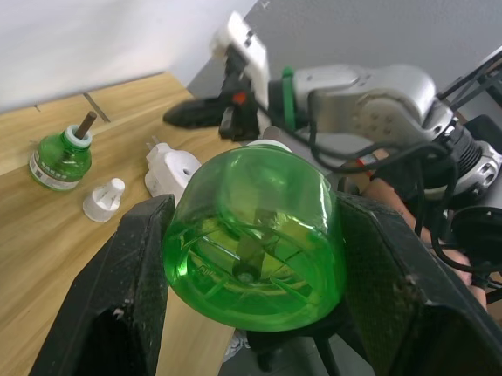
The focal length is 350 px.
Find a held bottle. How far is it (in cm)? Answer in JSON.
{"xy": [251, 234], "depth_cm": 7.8}
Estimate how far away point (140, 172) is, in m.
0.378
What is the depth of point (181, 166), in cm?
38.0
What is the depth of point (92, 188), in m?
0.323
